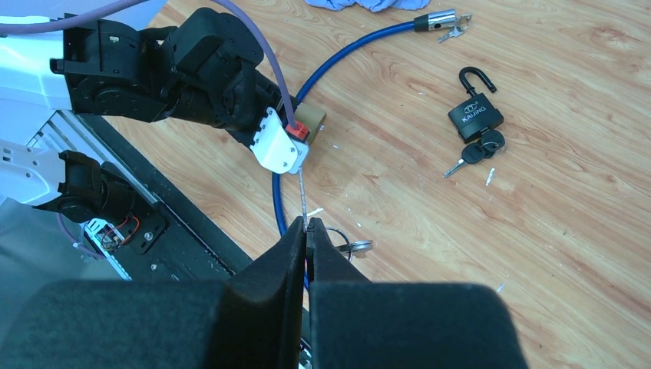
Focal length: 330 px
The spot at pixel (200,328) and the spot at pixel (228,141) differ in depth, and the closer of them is the spot at pixel (200,328).
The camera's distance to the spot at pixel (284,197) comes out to 508 millimeters.
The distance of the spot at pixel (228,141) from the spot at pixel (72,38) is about 296 millimeters.
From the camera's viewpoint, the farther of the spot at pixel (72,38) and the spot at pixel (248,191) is the spot at pixel (248,191).
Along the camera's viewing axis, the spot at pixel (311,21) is 587 millimeters out.
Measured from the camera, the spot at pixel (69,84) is 271 millimeters away.
